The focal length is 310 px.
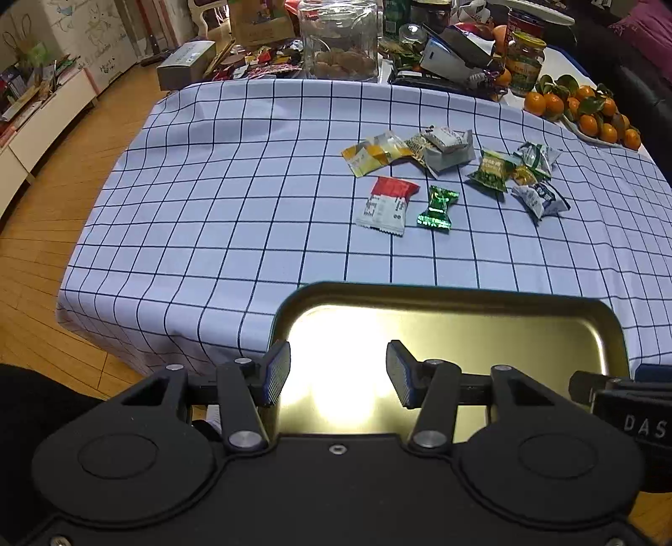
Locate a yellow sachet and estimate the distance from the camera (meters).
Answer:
[373, 153], 0.335 meters

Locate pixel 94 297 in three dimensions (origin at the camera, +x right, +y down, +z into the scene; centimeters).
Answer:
(-28.0, 2.8, 27.8)

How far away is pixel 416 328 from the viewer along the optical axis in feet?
0.77

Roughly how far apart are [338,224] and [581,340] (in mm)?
262

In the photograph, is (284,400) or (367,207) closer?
(284,400)

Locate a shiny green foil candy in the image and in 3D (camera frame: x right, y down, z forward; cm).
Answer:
(438, 207), at (9.5, -6.4, 29.1)

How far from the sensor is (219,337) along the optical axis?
0.25m

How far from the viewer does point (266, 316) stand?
0.838 feet

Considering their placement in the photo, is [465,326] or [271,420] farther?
[465,326]

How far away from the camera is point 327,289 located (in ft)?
0.75

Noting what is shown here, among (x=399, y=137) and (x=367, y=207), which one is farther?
(x=399, y=137)

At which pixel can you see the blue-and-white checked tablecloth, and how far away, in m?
(209, 189), 0.347 m

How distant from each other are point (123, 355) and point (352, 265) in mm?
340

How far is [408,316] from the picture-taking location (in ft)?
0.78

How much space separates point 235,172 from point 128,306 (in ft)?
0.66

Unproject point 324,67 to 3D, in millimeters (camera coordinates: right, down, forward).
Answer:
(-24, -328, 424)

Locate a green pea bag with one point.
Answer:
[491, 169]

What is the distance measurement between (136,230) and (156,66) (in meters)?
2.10

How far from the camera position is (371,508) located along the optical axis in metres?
0.04

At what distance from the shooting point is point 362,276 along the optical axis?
10.85 inches

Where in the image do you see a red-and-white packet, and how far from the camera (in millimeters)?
(387, 206), 300 millimeters

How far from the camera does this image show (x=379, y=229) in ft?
0.98
